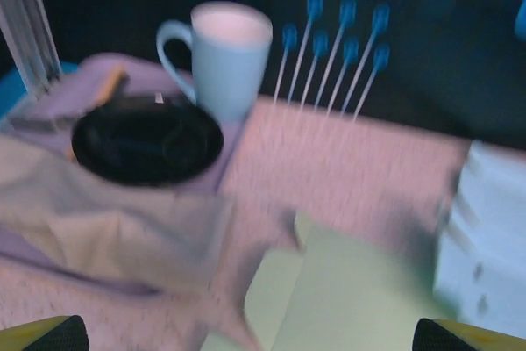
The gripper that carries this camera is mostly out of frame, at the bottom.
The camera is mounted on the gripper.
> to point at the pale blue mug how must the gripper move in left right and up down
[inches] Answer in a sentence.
Before approaching the pale blue mug, the arm must first move 0.9 inches left and 1.8 inches up.
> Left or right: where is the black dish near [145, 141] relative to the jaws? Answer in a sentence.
From the hand's current position, the black dish is to the left.
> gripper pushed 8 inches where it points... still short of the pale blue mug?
yep
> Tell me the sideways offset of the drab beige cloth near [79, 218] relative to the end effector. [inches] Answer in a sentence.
The left/right displacement of the drab beige cloth relative to the tool tip is 4.8 inches left.
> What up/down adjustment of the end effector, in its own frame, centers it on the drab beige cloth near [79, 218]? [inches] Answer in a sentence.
In the tool frame, the vertical correction needed to align with the drab beige cloth near [79, 218] is 1.6 inches down.
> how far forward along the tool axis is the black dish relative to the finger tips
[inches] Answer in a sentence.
The axial distance from the jaws to the black dish is 10.8 inches.
